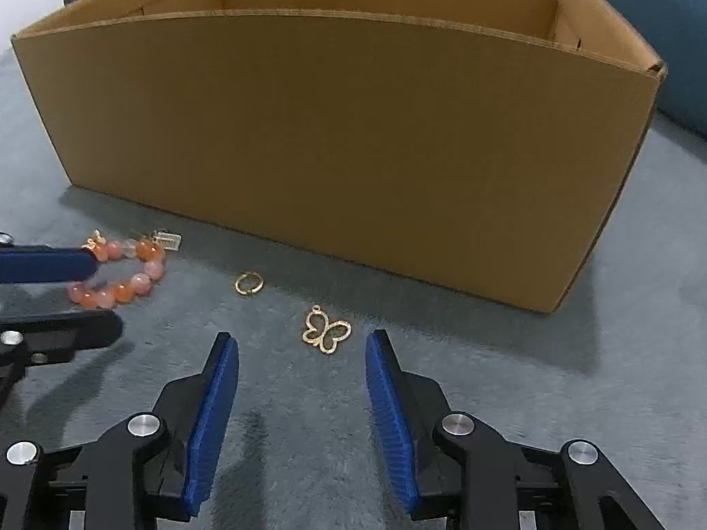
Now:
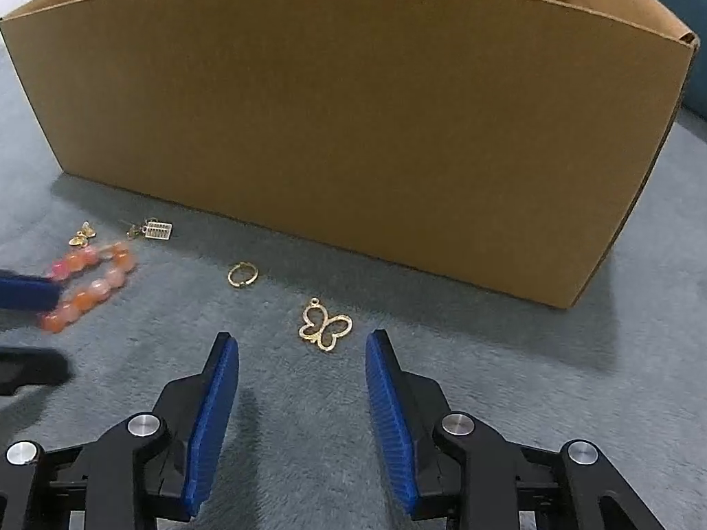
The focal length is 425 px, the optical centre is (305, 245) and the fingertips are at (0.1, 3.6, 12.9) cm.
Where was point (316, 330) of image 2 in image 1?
[318, 334]
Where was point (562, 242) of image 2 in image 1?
[543, 253]
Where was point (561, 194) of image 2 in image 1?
[540, 210]
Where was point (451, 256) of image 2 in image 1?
[442, 266]
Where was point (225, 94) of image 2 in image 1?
[232, 117]
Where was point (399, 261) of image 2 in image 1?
[394, 270]
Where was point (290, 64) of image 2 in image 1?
[294, 92]
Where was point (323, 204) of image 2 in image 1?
[324, 218]
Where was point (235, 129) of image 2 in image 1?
[242, 149]
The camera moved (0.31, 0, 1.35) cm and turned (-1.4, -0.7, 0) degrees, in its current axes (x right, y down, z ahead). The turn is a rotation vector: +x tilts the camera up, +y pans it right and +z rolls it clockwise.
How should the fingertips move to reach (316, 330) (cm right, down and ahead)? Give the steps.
Match in image 1: (318, 334)
Lens distortion: small
Without the rotation = (318, 334) rotated by (1.4, 0.7, 0) degrees = (323, 323)
Parallax in x = 323 − 316 = 7 px, too small to triangulate
Estimated depth ≈ 15.3 cm
Right of the camera = (x − centre x) × depth ÷ focal length = (316 − 305) × 15.3 ÷ 425 = 0.4 cm
Down from the camera = (y − centre y) × depth ÷ focal length = (330 − 245) × 15.3 ÷ 425 = 3.1 cm
Offset = (right, down, depth) − fingertips = (0.4, 3.1, 15.3) − (0.1, 3.6, 12.9) = (0.3, -0.5, 2.4) cm
Between the fingers? no
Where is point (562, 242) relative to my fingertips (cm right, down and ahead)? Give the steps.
Match in image 1: (543, 253)
Lens distortion: too large to triangulate
Estimated depth ≈ 12.3 cm
Right of the camera ≈ 8.5 cm
Down from the camera ≈ -0.1 cm
Offset = (right, down, depth) − fingertips = (8.5, -0.1, 12.3) − (0.1, 3.6, 12.9) = (8.4, -3.7, -0.6) cm
Between the fingers? no
